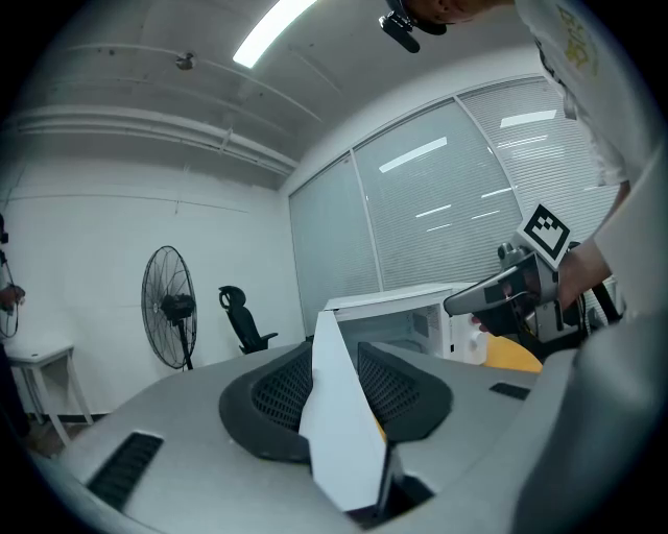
Kindly provide the distance between the surface at (211, 362) and the surface at (243, 131). (in meters) Digits only.

2.85

I want to know how far the surface at (326, 132) is from the camera. (in meters) Digits only.

1.60

Estimate depth: the surface at (264, 151). (in meters) Digits only.

1.55

Does the surface at (271, 232) fall at a range of less than 5 m from the camera? (yes/no)

yes

